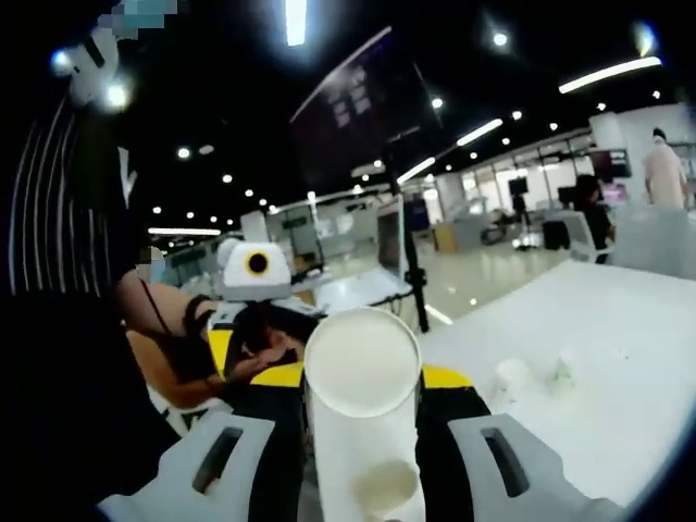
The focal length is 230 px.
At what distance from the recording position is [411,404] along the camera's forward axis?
36.8cm

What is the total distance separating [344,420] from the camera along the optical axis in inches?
14.22

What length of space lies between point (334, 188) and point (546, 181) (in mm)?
5449

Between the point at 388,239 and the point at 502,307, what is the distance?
1.402 ft

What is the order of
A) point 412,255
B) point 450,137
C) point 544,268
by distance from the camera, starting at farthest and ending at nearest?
point 450,137 > point 544,268 > point 412,255

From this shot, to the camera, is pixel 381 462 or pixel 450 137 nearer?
pixel 381 462

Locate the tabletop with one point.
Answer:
[609, 359]

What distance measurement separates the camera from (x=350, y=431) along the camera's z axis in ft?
1.082

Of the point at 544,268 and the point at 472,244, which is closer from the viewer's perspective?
the point at 544,268

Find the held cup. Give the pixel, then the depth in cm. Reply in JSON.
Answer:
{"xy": [362, 375], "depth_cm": 9.3}

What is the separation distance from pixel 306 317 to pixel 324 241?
231.56 inches

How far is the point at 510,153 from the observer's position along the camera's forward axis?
14.700 feet

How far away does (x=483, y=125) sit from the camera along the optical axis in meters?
3.321

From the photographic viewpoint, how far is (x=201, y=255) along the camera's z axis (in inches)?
204.74

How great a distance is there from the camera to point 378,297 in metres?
0.594

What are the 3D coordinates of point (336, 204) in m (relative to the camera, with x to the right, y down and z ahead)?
(-0.610, -1.542, 5.827)

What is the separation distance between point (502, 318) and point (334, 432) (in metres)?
0.535

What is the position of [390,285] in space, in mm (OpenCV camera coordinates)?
(88, 60, 652)

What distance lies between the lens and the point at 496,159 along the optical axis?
476.9 centimetres
